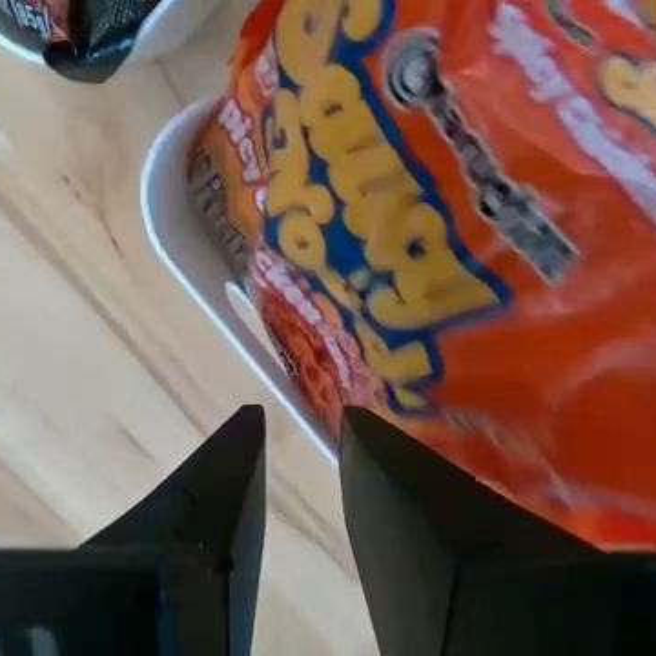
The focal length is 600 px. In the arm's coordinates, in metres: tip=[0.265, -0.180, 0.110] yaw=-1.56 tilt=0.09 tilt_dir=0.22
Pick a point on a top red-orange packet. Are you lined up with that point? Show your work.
Top red-orange packet: pixel (370, 347)
Going straight down, the gripper lands at: (287, 292)
Gap right in the picture ~ 0.010 m
Gap up in the picture ~ 0.016 m (as if seen from straight overhead; perspective puts the point's pixel below the landing spot)
Picture right, in the arm's axes = (cos(yaw), sin(yaw)) = (cos(-1.56), sin(-1.56)) = (0.011, -1.000)
Picture up, in the arm's axes = (-sin(yaw), cos(yaw)) = (1.000, 0.011)
Move = gap right * picture right + gap up * picture up = 0.010 * (0.011, -1.000) + 0.016 * (1.000, 0.011) = (0.016, -0.010) m
Target = tip + move = (0.265, -0.180) + (0.016, -0.010) = (0.281, -0.190) m
Length of the move = sqrt(0.016**2 + (-0.010)**2) = 0.019 m
Lined up (within 0.02 m)? 0.019 < 0.02, so yes
